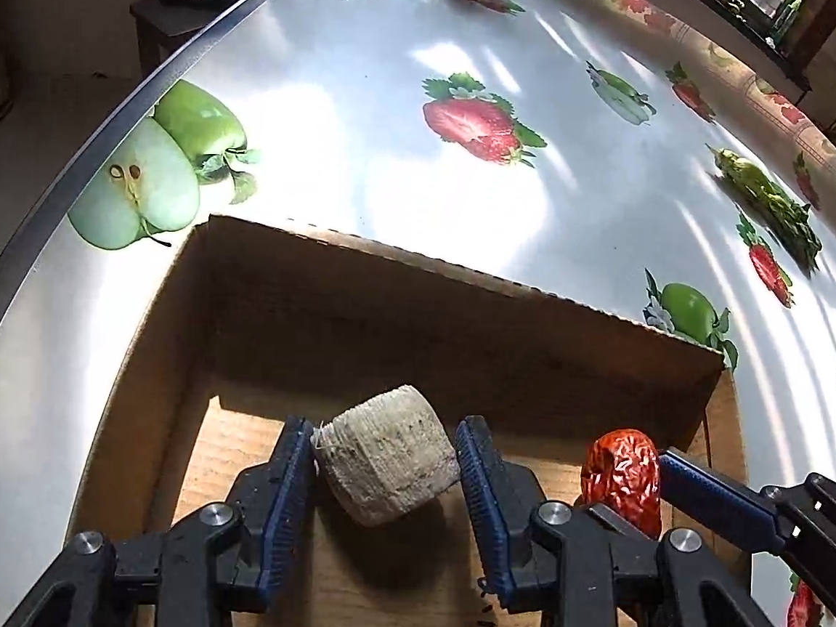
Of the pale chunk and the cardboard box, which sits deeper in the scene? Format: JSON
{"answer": "cardboard box"}
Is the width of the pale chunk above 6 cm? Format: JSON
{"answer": false}
